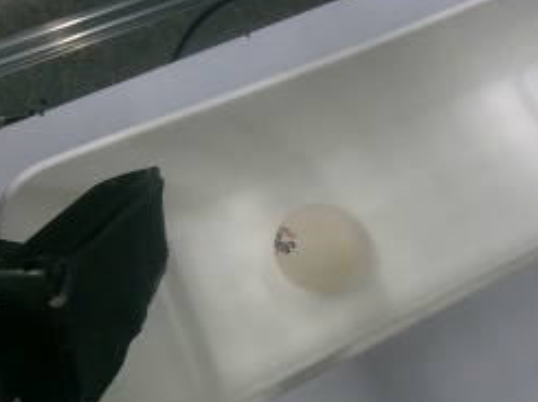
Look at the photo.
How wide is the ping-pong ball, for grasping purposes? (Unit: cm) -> ~5.1 cm
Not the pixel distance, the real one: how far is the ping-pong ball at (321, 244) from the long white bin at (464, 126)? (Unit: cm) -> ~10.5 cm
